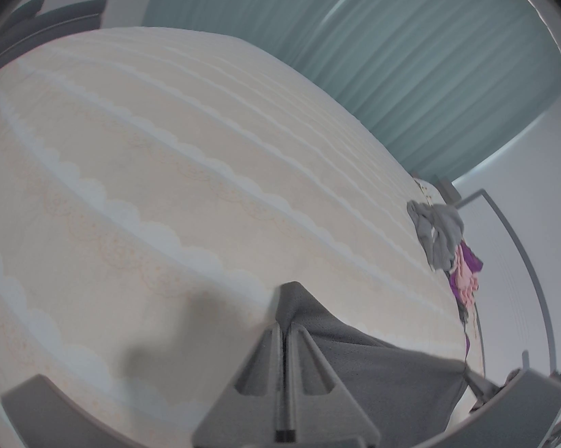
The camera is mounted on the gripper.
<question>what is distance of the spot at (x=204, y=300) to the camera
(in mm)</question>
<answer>about 86 mm</answer>
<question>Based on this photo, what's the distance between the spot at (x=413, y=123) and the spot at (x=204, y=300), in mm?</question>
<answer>about 1697 mm</answer>
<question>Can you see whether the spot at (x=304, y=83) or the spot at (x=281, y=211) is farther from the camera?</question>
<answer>the spot at (x=304, y=83)</answer>
